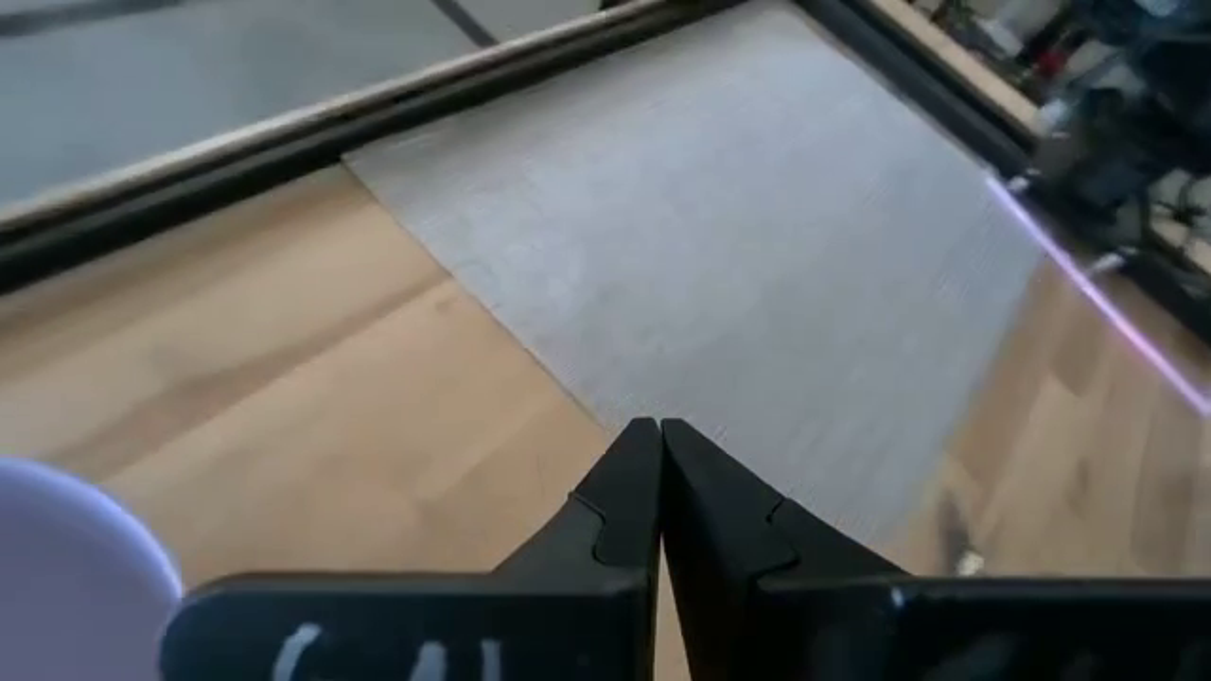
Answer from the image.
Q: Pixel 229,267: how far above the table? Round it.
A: about 0.00 meters
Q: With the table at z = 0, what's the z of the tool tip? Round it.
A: about 0.18 meters
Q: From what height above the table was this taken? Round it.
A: about 0.28 meters
